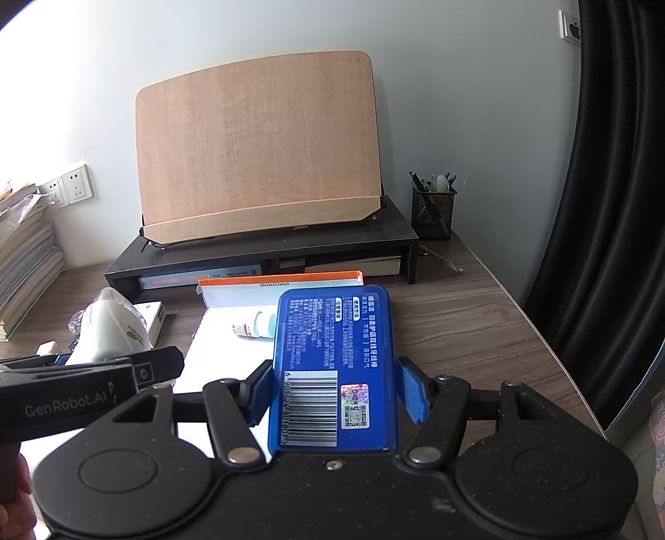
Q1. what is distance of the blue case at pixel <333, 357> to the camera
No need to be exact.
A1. 13 cm

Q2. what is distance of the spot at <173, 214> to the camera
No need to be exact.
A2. 44 cm

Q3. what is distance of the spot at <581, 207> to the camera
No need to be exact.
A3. 51 cm

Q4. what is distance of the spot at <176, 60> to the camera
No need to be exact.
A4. 40 cm

